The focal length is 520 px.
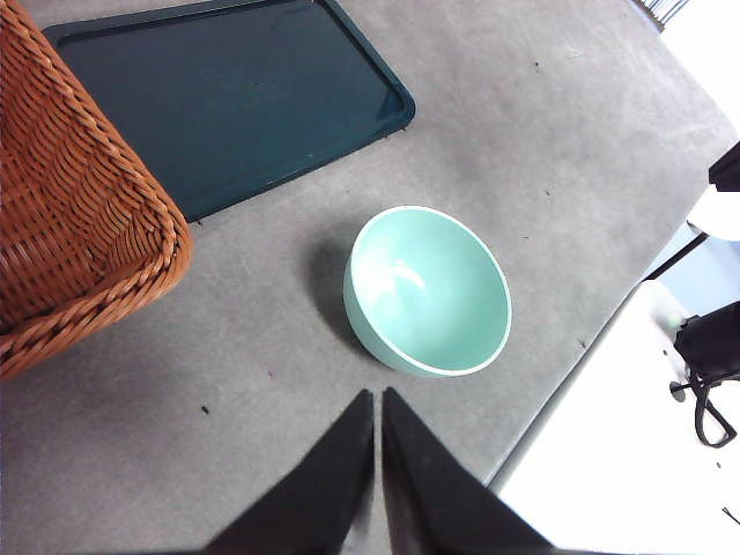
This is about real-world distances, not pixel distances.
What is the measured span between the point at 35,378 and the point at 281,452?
0.13m

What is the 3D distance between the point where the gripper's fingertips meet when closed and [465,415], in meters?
0.27

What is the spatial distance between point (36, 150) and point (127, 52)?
11.8 cm

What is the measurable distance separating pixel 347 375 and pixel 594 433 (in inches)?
8.44

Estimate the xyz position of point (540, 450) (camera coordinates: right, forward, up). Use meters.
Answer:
(0.120, 0.390, -0.127)

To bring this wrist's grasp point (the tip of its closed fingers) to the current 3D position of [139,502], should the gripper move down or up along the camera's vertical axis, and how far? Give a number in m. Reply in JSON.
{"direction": "down", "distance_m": 0.084}

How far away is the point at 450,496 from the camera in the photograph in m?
0.08

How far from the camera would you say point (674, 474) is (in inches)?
17.37

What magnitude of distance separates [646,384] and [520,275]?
0.15 meters

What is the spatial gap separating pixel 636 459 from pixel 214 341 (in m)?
0.35

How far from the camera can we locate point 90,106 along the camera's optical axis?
0.28 metres

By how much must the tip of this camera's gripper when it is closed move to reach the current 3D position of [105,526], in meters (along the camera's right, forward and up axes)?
(-0.133, 0.133, -0.091)

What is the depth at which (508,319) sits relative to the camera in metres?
0.35

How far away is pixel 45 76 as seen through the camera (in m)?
0.28

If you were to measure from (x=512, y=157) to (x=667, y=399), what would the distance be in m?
0.27

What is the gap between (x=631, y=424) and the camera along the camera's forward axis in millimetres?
443

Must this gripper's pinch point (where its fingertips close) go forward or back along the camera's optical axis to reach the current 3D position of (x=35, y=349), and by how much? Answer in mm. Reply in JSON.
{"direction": "forward", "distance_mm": 98}

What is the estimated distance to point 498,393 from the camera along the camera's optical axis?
0.40 m

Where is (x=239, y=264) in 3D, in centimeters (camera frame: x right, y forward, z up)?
(-9.2, 34.7, 0.9)

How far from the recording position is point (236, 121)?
1.281 feet

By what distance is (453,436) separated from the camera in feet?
1.20

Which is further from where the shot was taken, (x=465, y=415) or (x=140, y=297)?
(x=465, y=415)

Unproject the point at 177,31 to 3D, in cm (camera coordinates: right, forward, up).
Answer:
(-15.3, 40.1, 18.7)

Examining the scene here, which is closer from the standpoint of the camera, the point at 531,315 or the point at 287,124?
the point at 287,124

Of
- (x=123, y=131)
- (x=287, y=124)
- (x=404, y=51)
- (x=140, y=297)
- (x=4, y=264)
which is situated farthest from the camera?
(x=404, y=51)

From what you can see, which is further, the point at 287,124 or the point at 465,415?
the point at 287,124

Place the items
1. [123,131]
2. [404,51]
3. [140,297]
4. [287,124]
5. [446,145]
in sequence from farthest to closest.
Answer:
1. [404,51]
2. [446,145]
3. [287,124]
4. [123,131]
5. [140,297]
